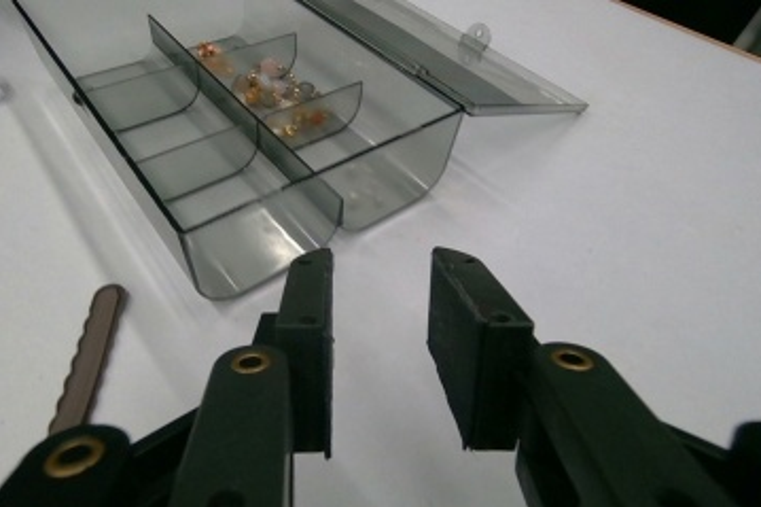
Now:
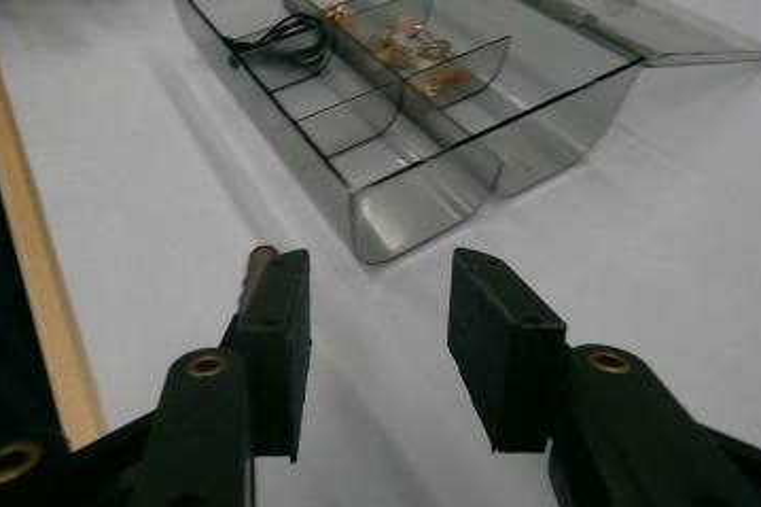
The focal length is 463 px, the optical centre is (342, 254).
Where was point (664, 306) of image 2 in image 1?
hidden
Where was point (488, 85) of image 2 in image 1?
[347, 125]
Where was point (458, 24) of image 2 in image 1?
[321, 68]
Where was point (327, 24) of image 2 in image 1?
[192, 62]
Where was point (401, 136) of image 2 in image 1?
[260, 172]
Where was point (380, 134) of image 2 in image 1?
[241, 170]
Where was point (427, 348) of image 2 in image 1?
hidden
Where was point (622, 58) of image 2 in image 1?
[448, 106]
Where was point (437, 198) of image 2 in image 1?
[280, 234]
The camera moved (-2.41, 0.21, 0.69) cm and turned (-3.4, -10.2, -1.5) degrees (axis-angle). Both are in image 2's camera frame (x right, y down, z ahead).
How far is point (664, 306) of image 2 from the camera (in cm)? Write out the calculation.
In image 1: hidden, so can't triangulate
Depth by eye ≈ 15.4 cm
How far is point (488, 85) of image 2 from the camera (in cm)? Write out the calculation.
In image 1: (347, 125)
Lens distortion: small
With the camera's turn undone = (347, 125) rotated by (3.4, 10.2, 1.5) degrees = (435, 93)
Disparity in x = 435 - 488 = -53 px
Pixels from centre = 435 - 342 = 93 px
Depth = (focal length * move right - pixels from centre * move ahead) / disparity = (463 * (-2.41) - 93 * 0.69) / (-53) = (-1115.83 - 64.17) / (-53) = -1180 / (-53) = 22.3 cm
